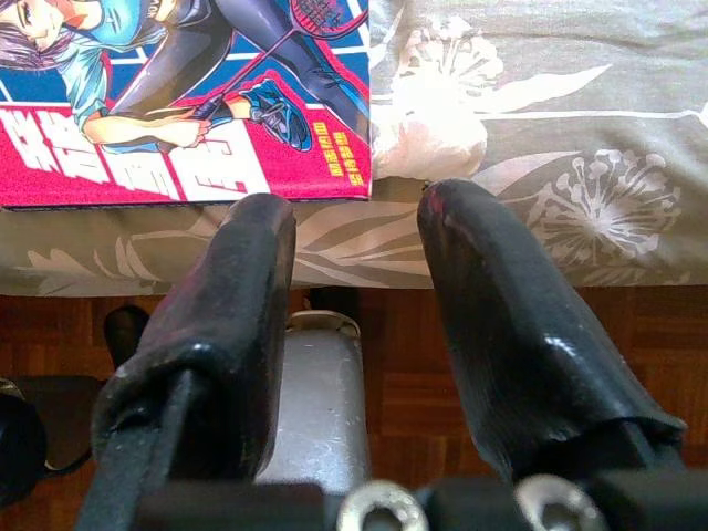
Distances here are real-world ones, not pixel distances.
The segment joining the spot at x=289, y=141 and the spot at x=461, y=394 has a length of 16.7 cm.
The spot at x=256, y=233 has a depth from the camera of 7.1 cm.
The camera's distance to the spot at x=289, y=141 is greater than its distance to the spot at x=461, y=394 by 13.7 cm.
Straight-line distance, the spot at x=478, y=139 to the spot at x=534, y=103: 4.1 cm.
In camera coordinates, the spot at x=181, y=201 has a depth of 22.1 cm.
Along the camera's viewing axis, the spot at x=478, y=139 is 20.5 cm out.
